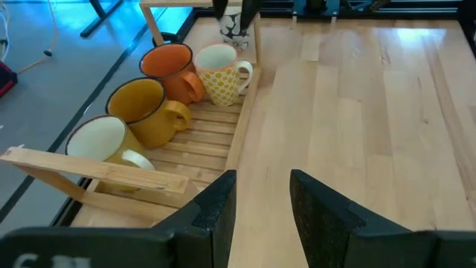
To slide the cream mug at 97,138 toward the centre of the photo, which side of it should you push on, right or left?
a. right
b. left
b
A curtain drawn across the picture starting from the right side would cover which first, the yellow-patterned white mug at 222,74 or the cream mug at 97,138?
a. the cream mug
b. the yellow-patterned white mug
b
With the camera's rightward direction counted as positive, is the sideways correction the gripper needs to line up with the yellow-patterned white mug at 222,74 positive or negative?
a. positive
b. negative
b
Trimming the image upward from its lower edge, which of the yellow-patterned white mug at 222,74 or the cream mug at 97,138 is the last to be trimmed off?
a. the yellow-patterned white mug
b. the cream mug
a
